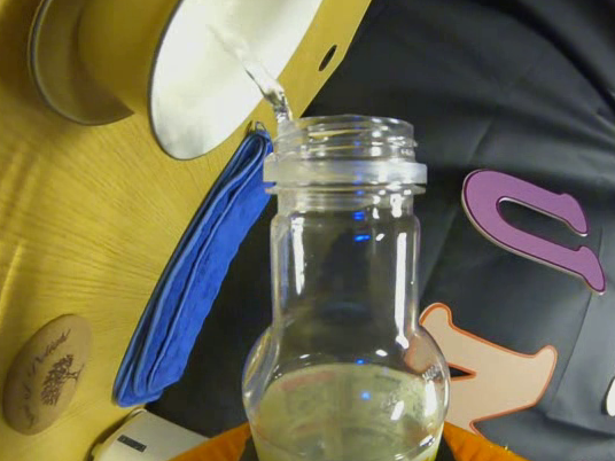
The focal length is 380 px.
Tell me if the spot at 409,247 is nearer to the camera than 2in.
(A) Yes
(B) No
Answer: B
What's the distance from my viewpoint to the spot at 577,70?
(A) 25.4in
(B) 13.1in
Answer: A
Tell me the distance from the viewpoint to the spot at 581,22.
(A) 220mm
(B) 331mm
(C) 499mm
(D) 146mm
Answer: C
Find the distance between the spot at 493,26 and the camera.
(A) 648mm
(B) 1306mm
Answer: A
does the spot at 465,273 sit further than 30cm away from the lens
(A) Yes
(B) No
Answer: A
